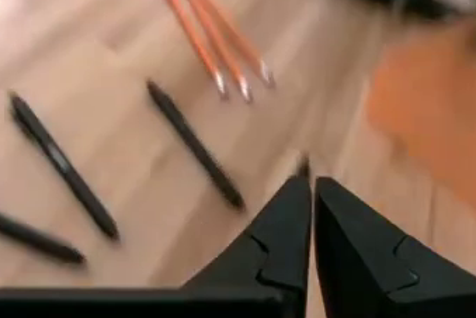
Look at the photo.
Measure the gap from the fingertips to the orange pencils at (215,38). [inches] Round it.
15 inches
